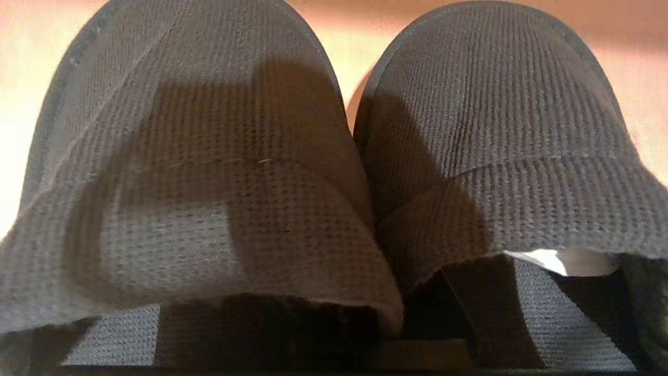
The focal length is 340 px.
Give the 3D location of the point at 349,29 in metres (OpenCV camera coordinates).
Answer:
(0.011, -0.109, 0.231)

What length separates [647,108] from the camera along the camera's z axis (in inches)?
9.26

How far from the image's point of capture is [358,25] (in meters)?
0.231

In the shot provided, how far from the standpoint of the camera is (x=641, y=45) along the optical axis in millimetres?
238

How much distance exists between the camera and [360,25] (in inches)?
9.09

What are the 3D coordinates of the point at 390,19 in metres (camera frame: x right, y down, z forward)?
(0.039, -0.116, 0.231)

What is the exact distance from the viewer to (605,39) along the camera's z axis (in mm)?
238

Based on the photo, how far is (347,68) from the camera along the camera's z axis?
229 millimetres

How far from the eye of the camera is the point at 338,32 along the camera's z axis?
23.1 centimetres

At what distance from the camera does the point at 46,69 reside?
0.221 metres

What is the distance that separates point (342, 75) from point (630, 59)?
208 mm

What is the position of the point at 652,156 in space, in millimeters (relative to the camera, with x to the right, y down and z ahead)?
(225, -21, 233)

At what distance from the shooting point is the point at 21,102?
221 mm

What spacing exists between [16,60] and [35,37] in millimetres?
20
